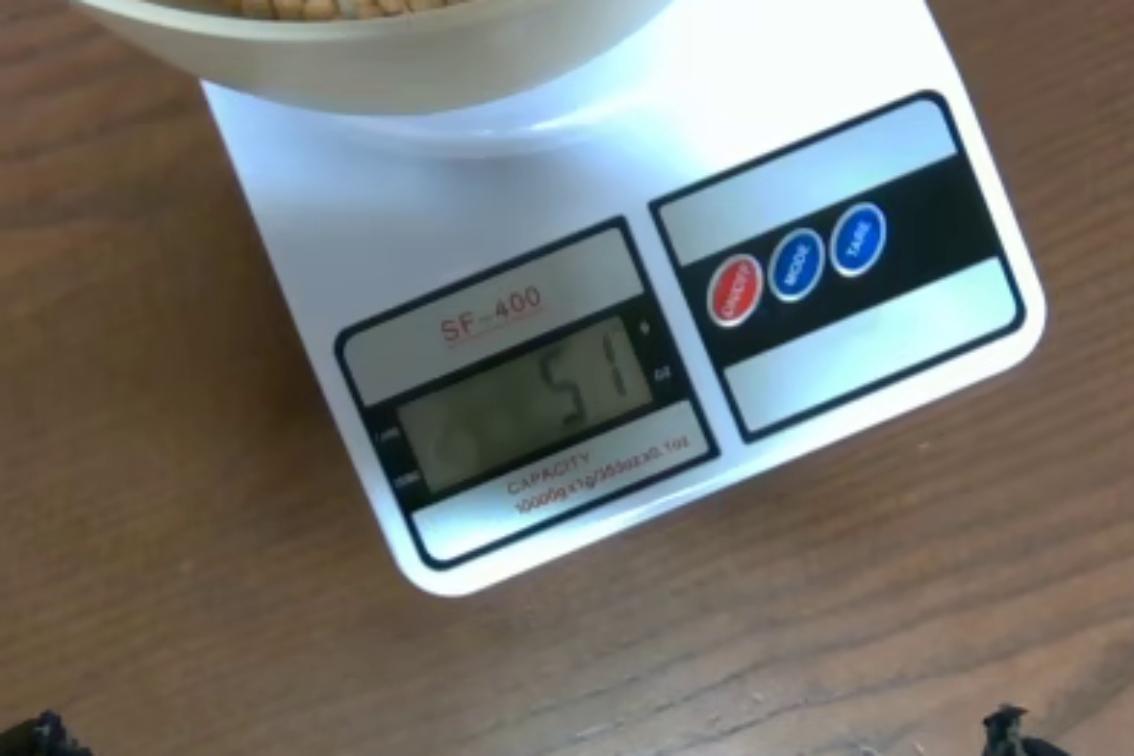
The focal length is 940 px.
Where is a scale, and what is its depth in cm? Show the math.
Position in the image: (656, 269)
Opposite edges: (310, 352), (961, 91)
Apparent span = √((961 − 310)² + (352 − 91)²) = 701 px
True span ≈ 14.9 cm
Distance from the camera = focal length × true span / apparent span = 940 × 14.9 / 701 = 20.0 cm
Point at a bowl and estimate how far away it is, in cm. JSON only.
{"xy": [457, 56], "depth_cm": 13.2}
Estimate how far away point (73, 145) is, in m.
0.226
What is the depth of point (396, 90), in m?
0.145
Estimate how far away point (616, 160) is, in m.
0.198
